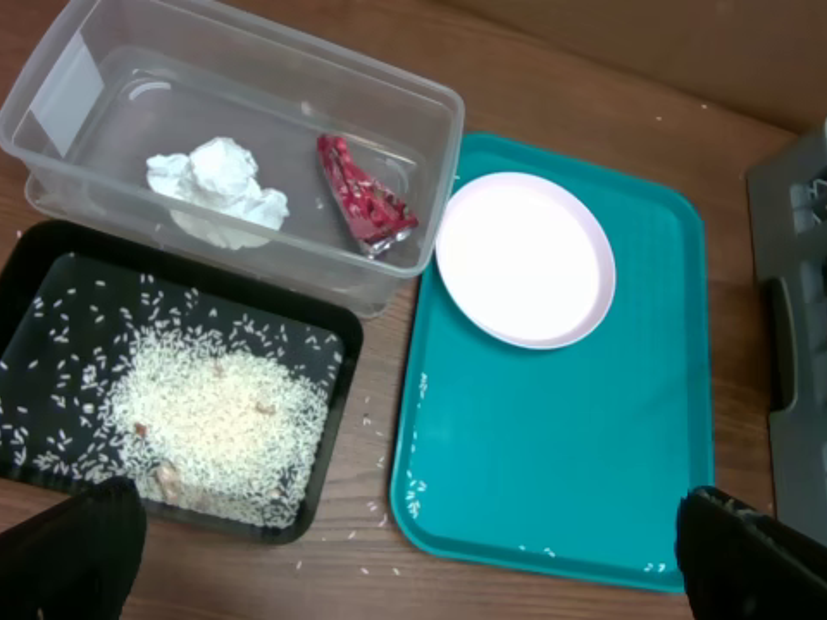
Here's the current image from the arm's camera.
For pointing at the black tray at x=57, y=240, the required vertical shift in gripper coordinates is down.
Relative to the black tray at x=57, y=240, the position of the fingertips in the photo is lower.
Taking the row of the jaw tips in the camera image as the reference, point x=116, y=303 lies above it.
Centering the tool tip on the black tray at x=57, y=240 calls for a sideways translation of 27.9 cm to the left.
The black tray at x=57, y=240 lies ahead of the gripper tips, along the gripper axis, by 34.5 cm.
